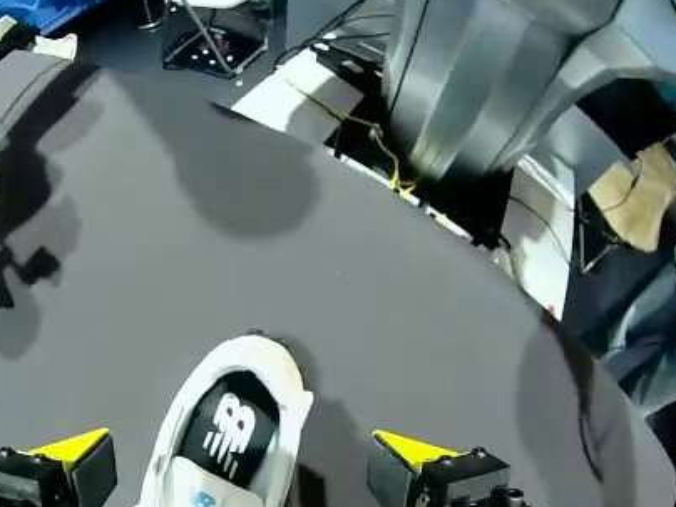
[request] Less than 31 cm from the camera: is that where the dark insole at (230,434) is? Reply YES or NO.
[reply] YES
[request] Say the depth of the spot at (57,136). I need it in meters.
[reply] ~0.346 m
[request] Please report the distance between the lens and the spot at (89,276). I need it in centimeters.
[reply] ~27.8 cm
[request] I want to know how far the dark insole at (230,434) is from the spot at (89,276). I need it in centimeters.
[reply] ~20.6 cm
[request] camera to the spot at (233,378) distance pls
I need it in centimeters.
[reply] ~22.7 cm
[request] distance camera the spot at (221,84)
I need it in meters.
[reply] ~1.515 m
